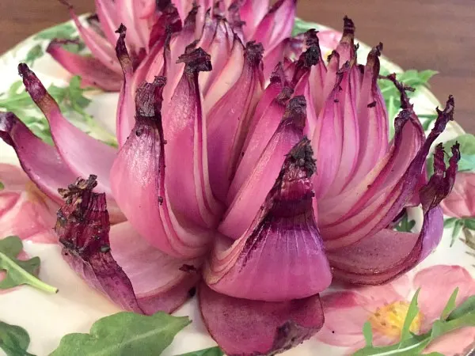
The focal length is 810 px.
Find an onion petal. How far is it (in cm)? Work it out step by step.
Pixel: (152, 183)
Edges: (139, 88), (168, 254)
Size in pixels = sqrt((168 - 139)^2 + (254 - 88)^2) = 169 px
Physical size ≈ 6.0 cm
Depth = focal length * physical size / size in pixels = 810 * 6.0 / 169 = 28.8 cm
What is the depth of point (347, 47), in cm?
33.7
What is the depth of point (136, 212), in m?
0.291
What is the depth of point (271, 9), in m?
0.412
